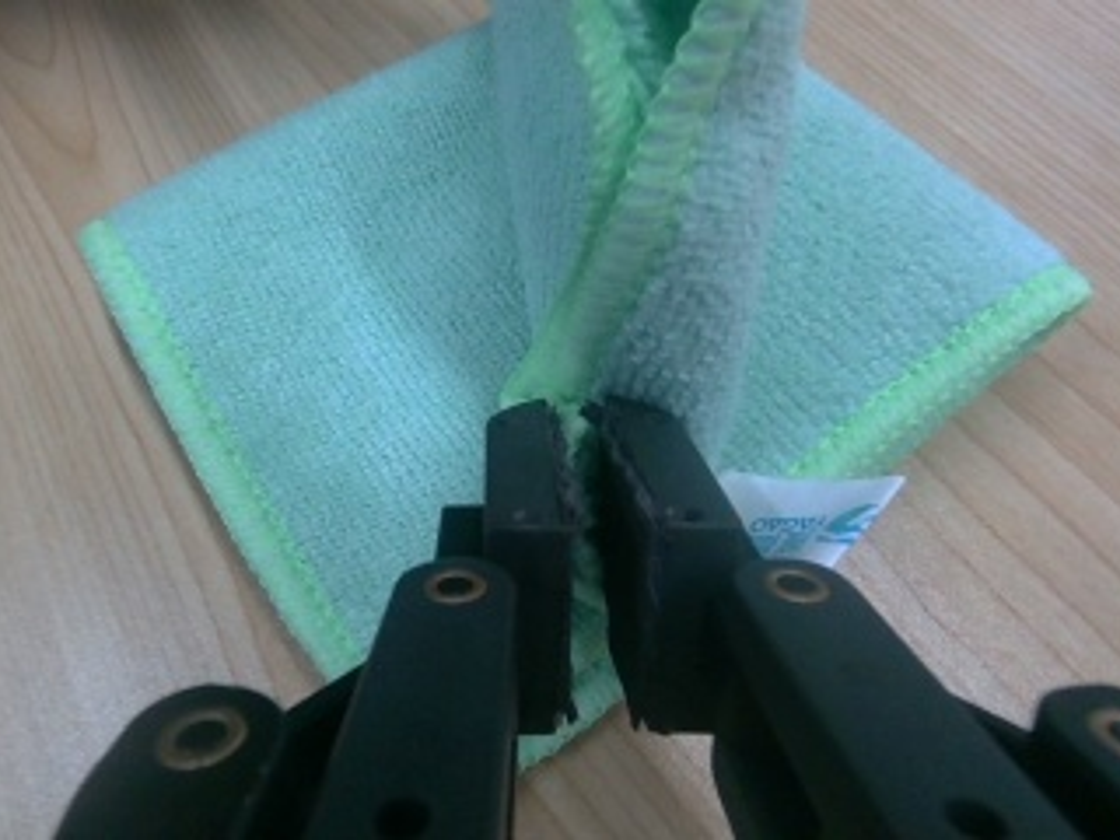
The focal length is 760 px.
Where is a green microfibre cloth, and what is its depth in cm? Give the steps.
Position in the image: (337, 274)
Edges: (208, 489), (894, 132)
Size in pixels = √((894 - 208)² + (489 - 132)²) = 773 px
True size ≈ 12.0 cm
Distance = focal length × true size / size in pixels = 760 × 12.0 / 773 = 11.8 cm
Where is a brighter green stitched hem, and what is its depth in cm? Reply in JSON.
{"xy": [1002, 334], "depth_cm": 9.6}
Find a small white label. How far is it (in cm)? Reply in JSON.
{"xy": [806, 516], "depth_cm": 8.6}
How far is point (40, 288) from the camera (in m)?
0.157
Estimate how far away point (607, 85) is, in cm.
9.3
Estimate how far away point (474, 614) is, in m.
0.065
